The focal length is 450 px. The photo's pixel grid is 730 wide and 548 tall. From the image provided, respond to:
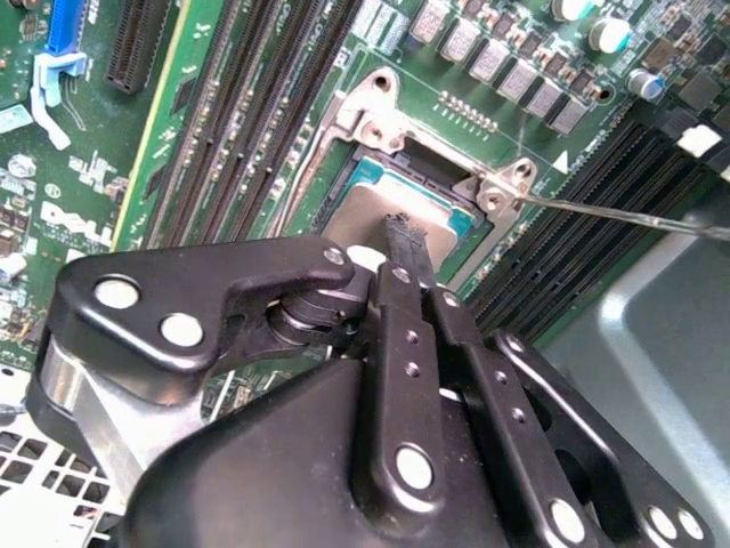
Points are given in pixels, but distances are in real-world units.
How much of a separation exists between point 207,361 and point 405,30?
0.109 m

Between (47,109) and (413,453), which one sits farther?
(47,109)

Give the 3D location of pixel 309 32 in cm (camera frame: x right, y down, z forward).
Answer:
(-1.5, -6.8, 12.8)

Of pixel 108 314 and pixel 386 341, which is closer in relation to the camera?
pixel 108 314

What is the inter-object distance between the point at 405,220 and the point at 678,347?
0.336ft

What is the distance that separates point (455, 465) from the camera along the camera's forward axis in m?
0.075

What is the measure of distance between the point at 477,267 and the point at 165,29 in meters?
0.130

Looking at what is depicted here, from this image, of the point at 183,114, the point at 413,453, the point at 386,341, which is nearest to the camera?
the point at 413,453

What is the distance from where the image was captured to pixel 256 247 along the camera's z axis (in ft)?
0.321

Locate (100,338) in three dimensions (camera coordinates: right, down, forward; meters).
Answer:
(-0.037, 0.009, 0.062)

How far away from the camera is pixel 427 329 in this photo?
0.098 metres

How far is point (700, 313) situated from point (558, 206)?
0.066m

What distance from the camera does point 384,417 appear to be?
0.218 feet

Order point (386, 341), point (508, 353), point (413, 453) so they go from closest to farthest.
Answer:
point (413, 453)
point (386, 341)
point (508, 353)

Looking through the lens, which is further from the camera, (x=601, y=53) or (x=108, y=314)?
(x=601, y=53)

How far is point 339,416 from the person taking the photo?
7.1cm

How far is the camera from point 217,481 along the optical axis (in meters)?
0.052

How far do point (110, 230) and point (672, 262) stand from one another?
210 mm

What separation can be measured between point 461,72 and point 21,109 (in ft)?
0.453

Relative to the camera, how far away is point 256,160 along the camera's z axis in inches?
5.85

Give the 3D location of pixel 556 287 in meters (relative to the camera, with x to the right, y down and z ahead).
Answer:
(0.076, 0.006, 0.177)

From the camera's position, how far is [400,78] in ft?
0.448

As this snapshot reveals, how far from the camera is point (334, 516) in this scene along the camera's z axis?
5.6 cm
